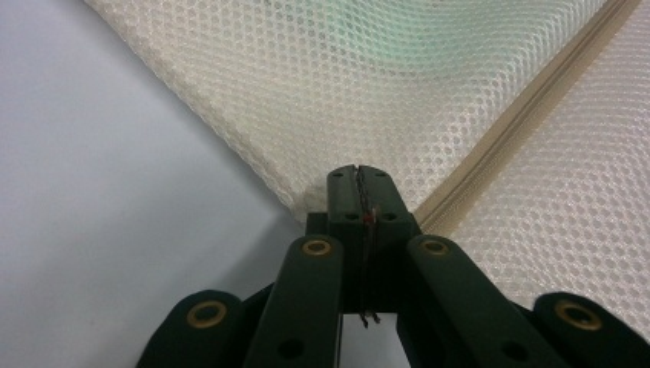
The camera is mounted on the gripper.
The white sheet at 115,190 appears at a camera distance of 4.2 inches.
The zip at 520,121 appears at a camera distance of 5.5 inches.
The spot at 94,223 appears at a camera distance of 4.0 inches.
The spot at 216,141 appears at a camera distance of 4.7 inches.
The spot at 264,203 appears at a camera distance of 4.4 inches.
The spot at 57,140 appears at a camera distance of 4.3 inches.
